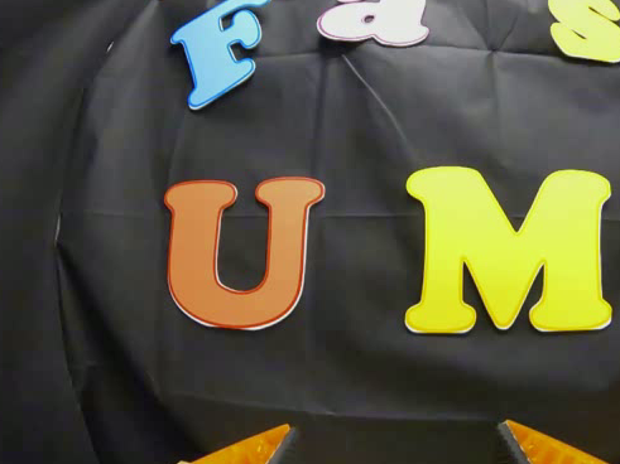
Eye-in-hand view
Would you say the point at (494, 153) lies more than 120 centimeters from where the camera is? No
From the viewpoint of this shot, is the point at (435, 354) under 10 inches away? No
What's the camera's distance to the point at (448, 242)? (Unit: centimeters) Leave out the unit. 59
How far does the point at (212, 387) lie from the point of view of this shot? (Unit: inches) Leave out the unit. 26
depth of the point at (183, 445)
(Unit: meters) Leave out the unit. 0.67
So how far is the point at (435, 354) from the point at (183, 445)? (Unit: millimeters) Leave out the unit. 530
